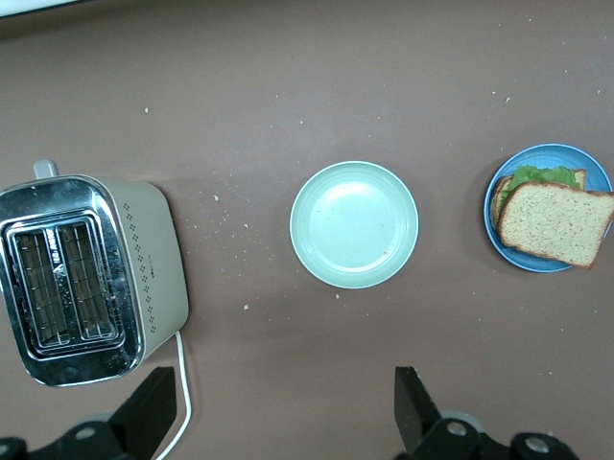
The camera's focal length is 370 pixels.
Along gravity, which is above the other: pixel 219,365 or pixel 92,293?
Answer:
pixel 92,293
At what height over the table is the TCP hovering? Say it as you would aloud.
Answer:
seventeen inches
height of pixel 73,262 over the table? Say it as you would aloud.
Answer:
seven inches
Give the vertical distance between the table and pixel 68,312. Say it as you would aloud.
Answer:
seven inches
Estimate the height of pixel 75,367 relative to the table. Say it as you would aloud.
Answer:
seven inches
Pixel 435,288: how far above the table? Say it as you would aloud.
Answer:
zero inches
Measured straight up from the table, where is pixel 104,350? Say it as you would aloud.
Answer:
seven inches
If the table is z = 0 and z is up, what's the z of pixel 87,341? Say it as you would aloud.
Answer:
seven inches
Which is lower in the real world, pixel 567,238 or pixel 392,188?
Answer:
pixel 392,188
